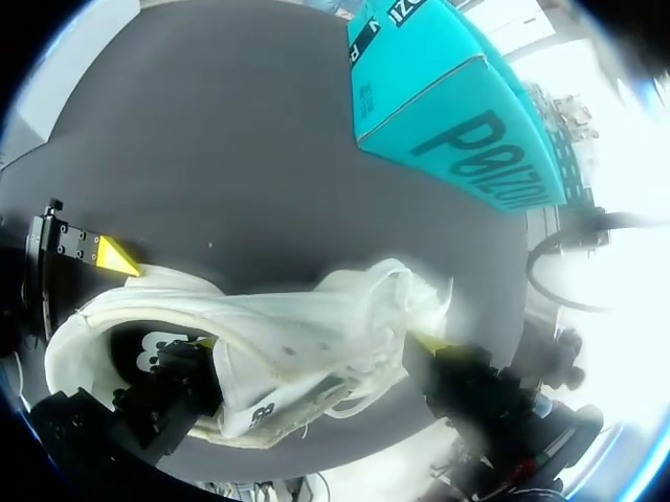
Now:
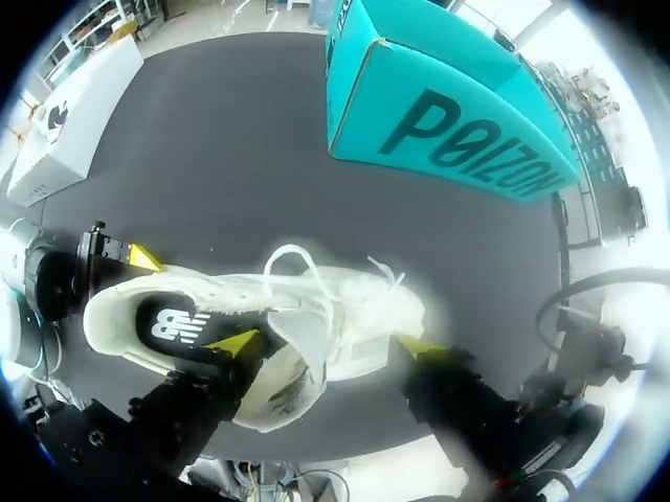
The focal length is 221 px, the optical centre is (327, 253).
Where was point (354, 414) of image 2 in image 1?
[364, 421]
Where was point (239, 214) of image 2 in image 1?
[248, 202]
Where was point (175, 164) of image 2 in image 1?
[163, 129]
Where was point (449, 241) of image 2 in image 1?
[453, 248]
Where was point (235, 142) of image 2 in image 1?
[245, 111]
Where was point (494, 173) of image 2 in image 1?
[497, 187]
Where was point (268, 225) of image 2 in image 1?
[285, 219]
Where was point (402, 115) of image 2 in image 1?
[453, 124]
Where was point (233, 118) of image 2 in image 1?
[244, 83]
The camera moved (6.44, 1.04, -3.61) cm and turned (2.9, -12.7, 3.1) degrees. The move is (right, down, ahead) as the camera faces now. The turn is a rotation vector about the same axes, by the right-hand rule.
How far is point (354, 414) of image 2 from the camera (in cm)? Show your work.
Same point in image 1: (364, 421)
Lens distortion: too large to triangulate
Depth ≈ 21.3 cm
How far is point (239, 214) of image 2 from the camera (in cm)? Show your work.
Same point in image 1: (248, 202)
Lens distortion: too large to triangulate
Depth ≈ 21.4 cm
